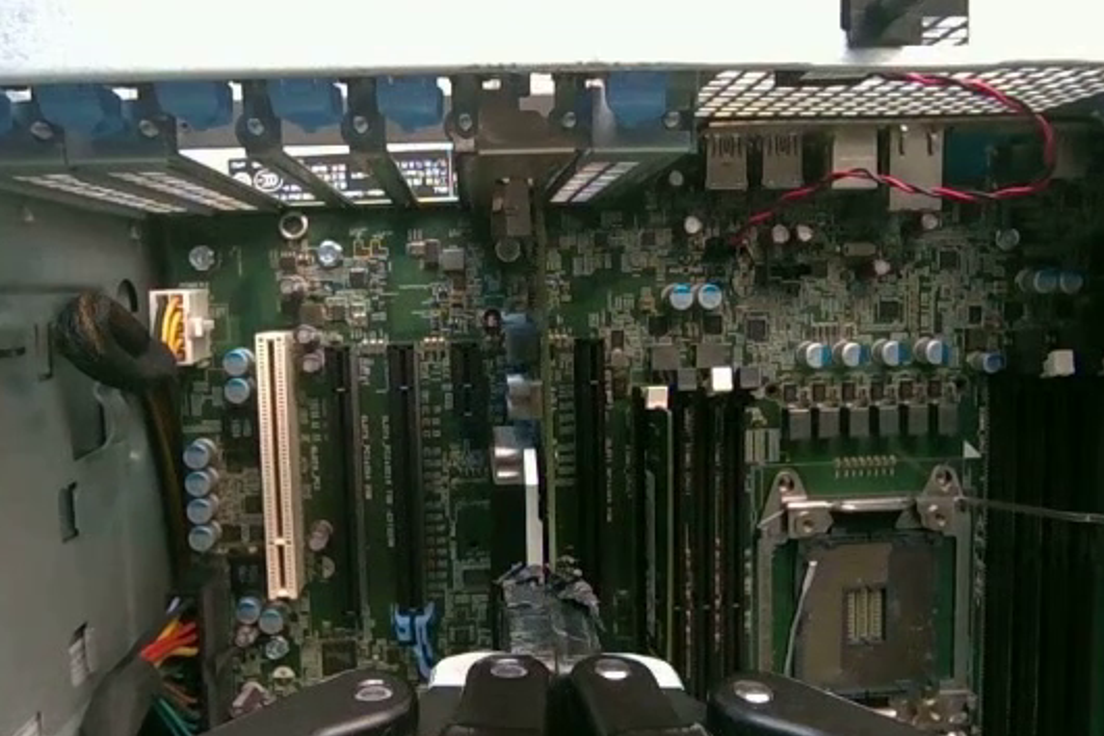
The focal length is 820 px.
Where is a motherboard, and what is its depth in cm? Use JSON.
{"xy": [699, 408], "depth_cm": 27.0}
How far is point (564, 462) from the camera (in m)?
0.276
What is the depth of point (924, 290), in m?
0.277
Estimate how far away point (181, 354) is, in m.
0.244
